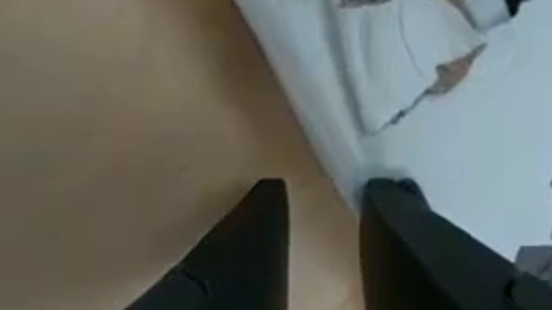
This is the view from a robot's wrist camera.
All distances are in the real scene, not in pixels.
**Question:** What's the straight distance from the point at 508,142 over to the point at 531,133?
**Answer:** 0.4 cm

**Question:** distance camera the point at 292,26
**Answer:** 9.5 cm

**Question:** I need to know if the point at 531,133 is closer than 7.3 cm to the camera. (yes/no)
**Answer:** No

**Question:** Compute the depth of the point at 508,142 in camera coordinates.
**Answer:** 10.8 cm

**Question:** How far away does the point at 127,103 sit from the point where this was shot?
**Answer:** 9.5 cm

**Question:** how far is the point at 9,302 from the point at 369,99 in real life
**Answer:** 5.6 cm

